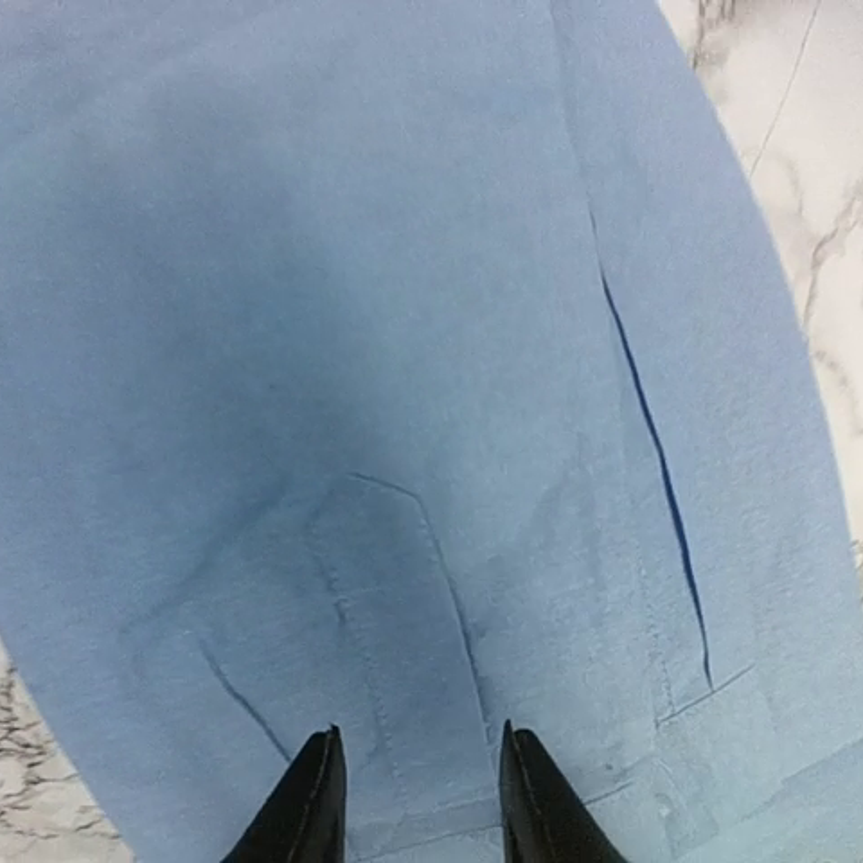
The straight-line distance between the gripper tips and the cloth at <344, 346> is 10.2 centimetres.
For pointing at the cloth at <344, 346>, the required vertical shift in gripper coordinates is up.
